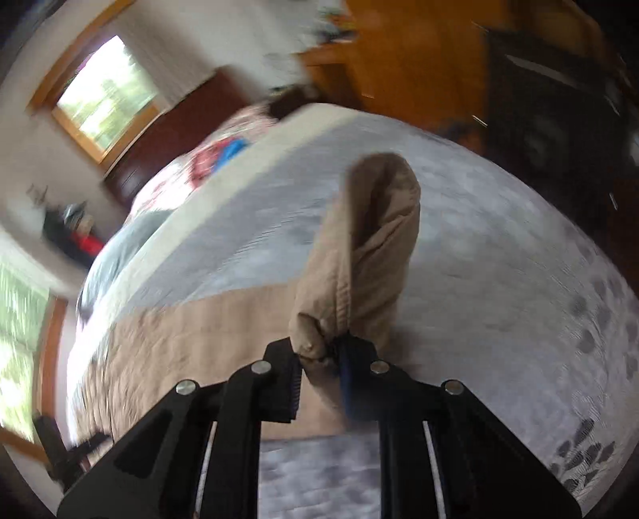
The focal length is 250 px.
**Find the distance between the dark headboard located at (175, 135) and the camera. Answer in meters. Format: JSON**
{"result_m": 1.90}

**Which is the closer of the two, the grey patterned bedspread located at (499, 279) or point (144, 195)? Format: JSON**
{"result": "grey patterned bedspread located at (499, 279)"}

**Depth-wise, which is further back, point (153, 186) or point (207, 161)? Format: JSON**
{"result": "point (153, 186)"}

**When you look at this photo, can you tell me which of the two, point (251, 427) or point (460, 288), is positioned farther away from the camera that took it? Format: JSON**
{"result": "point (460, 288)"}

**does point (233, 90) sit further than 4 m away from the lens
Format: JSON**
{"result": false}

